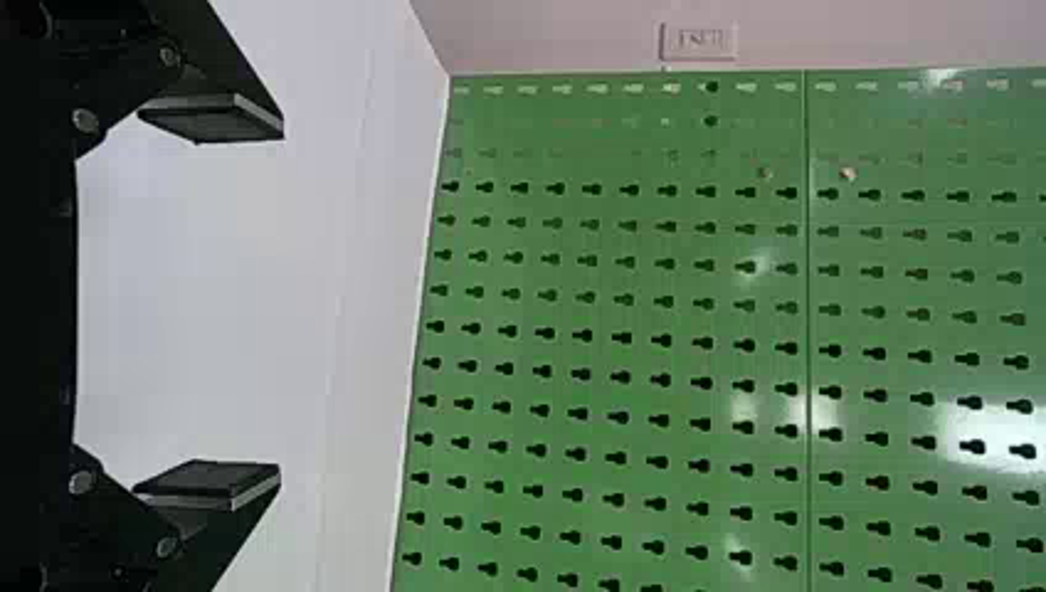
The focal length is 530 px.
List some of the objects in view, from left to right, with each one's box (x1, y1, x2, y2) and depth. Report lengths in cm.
- green metal pegboard: [395, 74, 807, 592]; 68.3 cm
- white wall socket: [661, 25, 738, 62]; 90.2 cm
- green metal pegboard: [809, 69, 1046, 592]; 66.6 cm

